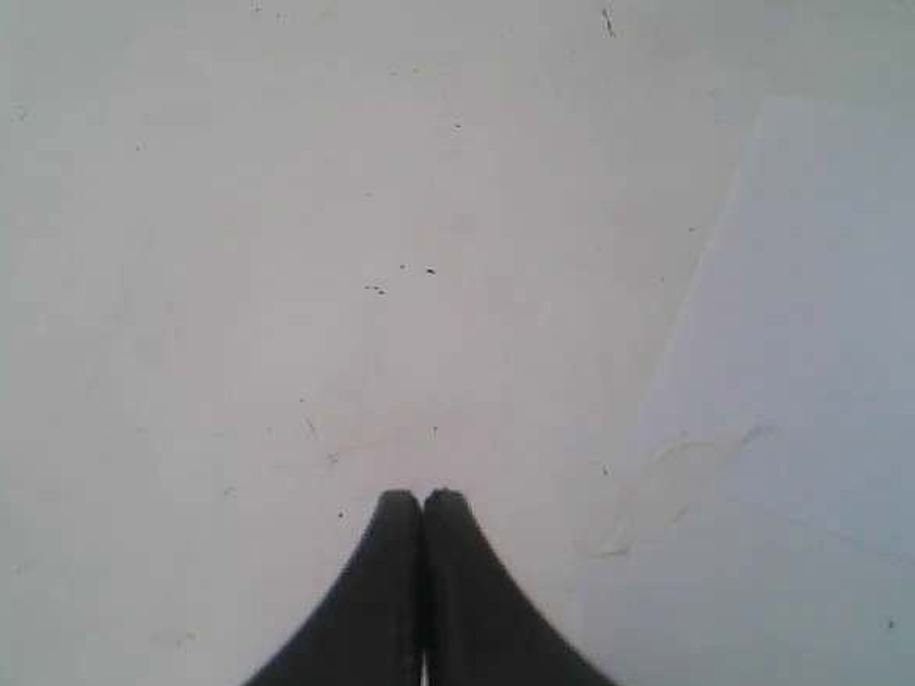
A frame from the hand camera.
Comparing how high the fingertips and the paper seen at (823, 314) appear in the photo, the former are lower.
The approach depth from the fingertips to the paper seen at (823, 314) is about 16.9 centimetres.
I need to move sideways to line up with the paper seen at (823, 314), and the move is 14.9 centimetres right.
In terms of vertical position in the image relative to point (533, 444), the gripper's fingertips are further down.
